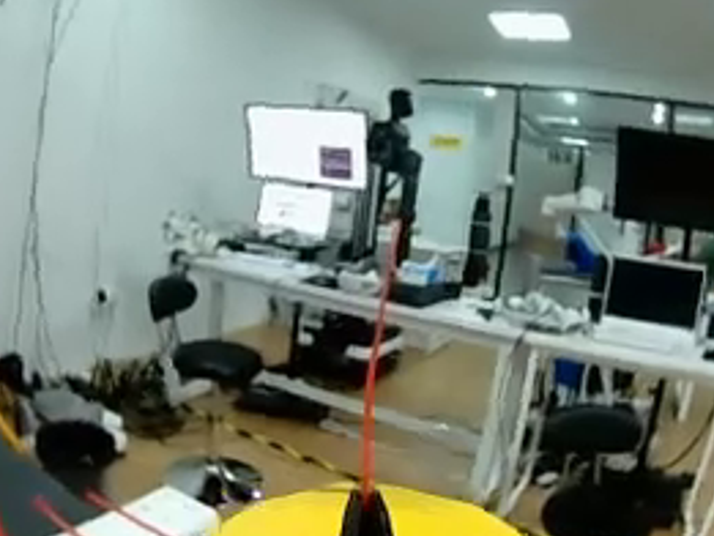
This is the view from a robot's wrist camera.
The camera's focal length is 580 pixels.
**Question:** So how far is the spot at 157,154 from the spot at 444,324?
A. 1.29 m B. 2.02 m
**Answer:** B. 2.02 m

**Question:** From where this photo was taken, how far away is the spot at 247,88?
A. 3.73 m B. 5.78 m
**Answer:** A. 3.73 m

**Question:** What depth does the camera see the spot at 274,39 at?
A. 3.91 m B. 8.44 m
**Answer:** A. 3.91 m

**Question:** please estimate depth for the spot at 157,154
A. 1.93 m B. 1.21 m C. 0.75 m D. 3.09 m
**Answer:** D. 3.09 m

**Question:** What's the range from the camera to the spot at 496,425?
A. 0.59 m B. 3.35 m C. 1.05 m D. 1.87 m
**Answer:** D. 1.87 m

